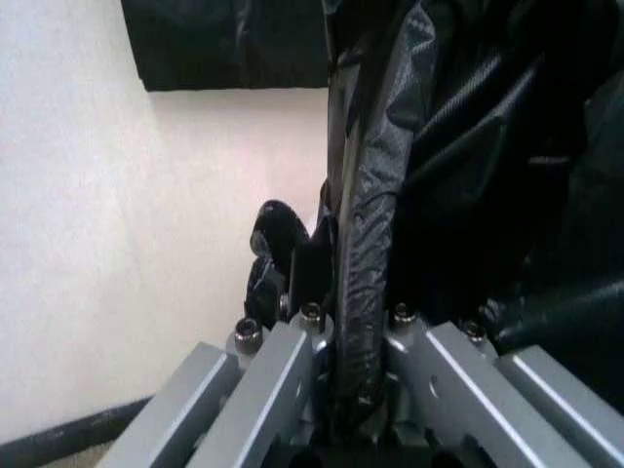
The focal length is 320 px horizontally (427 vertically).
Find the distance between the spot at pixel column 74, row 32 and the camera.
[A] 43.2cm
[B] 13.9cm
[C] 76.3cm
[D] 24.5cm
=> D
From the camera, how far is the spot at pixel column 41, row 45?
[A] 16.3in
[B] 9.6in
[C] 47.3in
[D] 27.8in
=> B
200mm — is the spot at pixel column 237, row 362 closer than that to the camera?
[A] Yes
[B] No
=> A
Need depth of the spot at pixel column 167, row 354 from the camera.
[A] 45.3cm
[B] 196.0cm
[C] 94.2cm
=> A
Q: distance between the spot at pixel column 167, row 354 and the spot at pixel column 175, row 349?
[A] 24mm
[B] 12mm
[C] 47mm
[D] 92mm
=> B
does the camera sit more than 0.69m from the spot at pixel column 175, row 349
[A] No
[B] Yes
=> A
